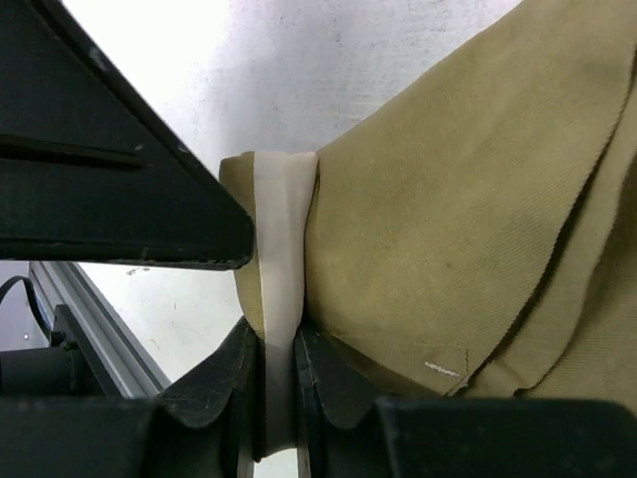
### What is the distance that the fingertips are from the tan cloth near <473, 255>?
7.3 centimeters, roughly.

